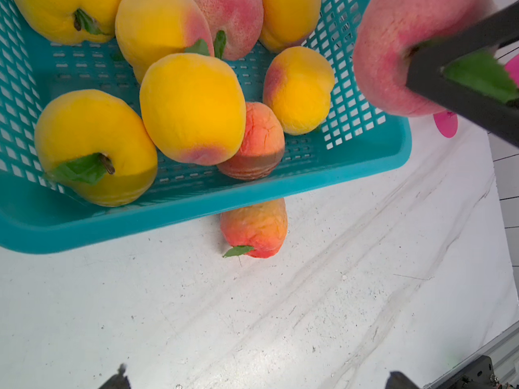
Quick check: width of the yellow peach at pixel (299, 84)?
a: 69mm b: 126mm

a

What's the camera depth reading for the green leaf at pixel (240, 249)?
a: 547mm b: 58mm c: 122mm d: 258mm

d

